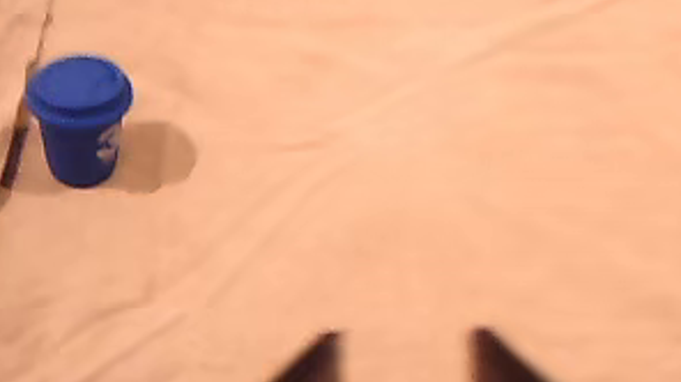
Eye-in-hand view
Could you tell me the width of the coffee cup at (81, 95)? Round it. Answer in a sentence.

I'd estimate 0.03 m.

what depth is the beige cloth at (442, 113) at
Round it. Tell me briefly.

Somewhere near 0.45 m.

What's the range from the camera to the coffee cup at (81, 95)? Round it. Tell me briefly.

0.36 m from the camera.

